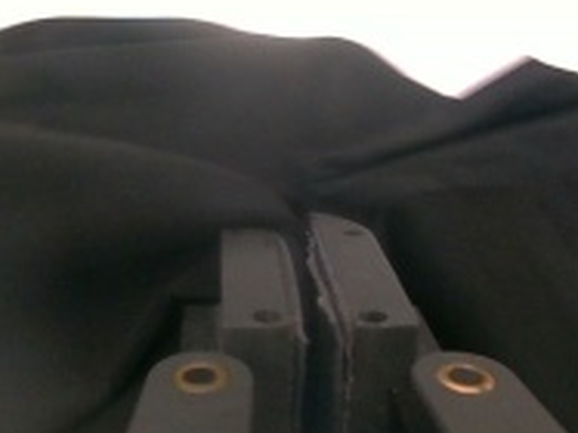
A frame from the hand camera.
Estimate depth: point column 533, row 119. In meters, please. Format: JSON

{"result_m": 0.183}

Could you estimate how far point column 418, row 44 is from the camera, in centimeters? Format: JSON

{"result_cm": 23.8}

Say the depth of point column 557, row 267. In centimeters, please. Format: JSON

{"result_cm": 15.8}

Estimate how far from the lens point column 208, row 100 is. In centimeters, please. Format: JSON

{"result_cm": 18.0}

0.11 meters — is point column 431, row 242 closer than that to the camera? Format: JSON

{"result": false}

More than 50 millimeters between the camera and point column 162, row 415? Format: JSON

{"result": true}

